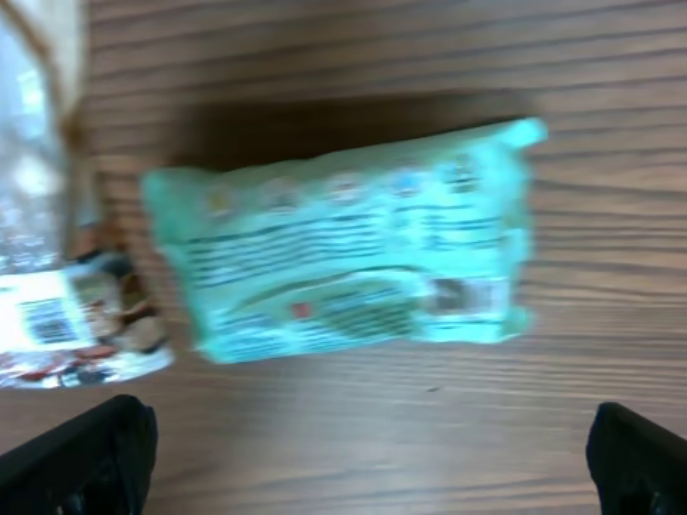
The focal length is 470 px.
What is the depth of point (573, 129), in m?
0.154
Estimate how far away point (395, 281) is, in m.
0.160
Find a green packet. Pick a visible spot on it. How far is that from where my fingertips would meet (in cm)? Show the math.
Where the fingertips would meet: at (362, 423), depth ≈ 9.5 cm
Green packet: at (351, 249), depth ≈ 15.3 cm
Ahead = object depth − fingertip depth = 15.3 − 9.5 = 5.8 cm
Right of the fingertips ≈ -0.4 cm
Down from the fingertips ≈ -3.7 cm
Distance = √(ahead² + right² + down²) = √(5.8² + (-0.4)² + (-3.7)²) = 6.9 cm
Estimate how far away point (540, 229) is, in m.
0.172
